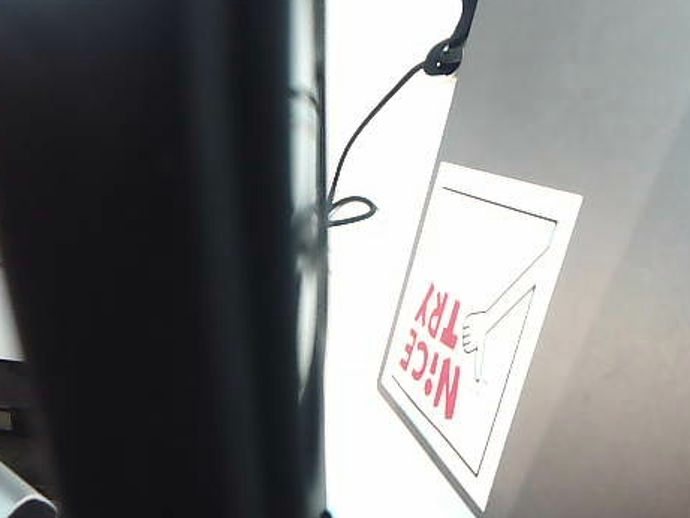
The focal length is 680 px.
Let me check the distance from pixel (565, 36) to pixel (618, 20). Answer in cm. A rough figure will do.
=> 2
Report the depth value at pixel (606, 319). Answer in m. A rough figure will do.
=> 0.16
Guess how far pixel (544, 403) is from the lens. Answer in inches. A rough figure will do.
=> 7
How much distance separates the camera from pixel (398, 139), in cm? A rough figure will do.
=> 37
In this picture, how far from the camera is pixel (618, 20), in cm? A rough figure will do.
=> 18
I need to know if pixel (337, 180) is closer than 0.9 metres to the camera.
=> Yes
